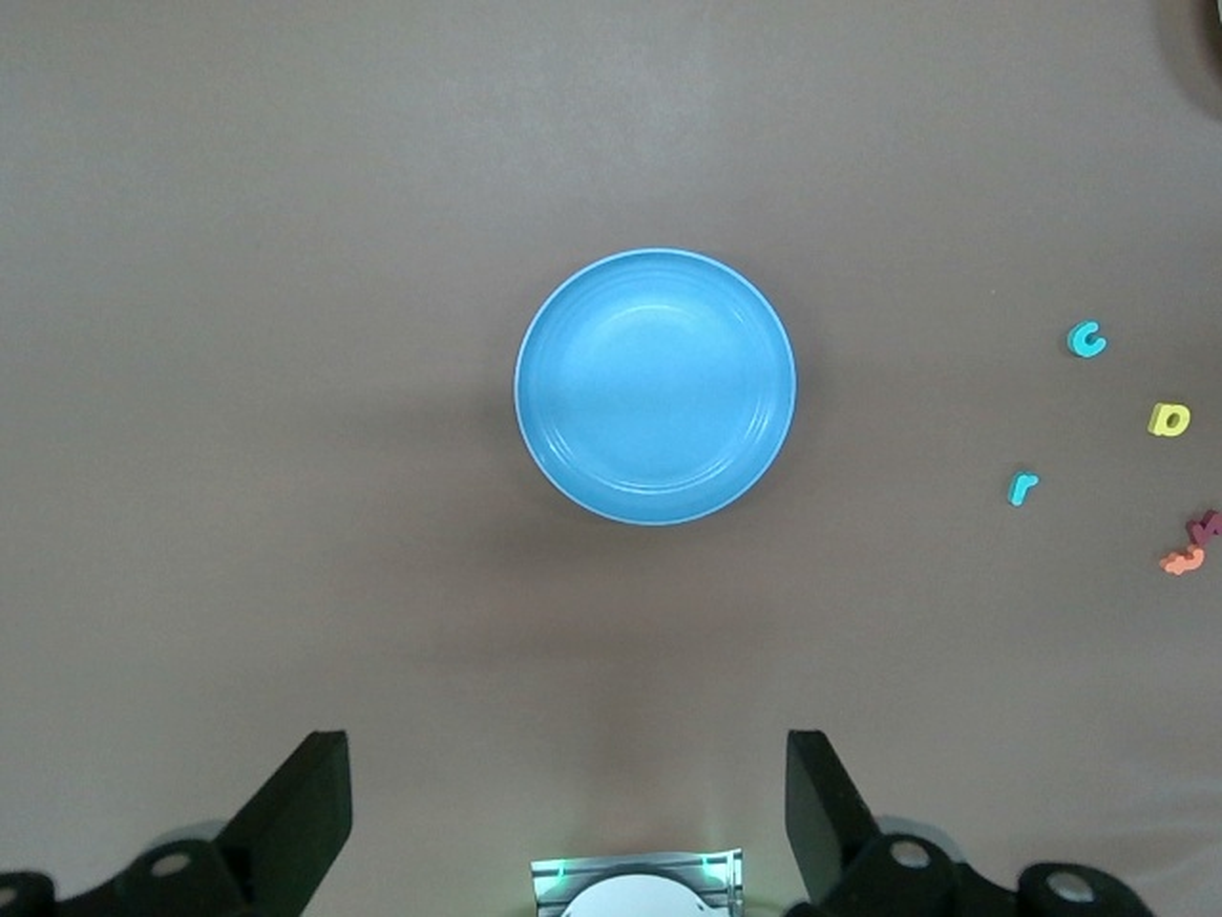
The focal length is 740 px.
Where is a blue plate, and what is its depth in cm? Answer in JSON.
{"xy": [655, 383], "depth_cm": 53.9}
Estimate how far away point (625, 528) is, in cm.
57.6
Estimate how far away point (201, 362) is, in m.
0.530
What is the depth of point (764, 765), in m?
0.649
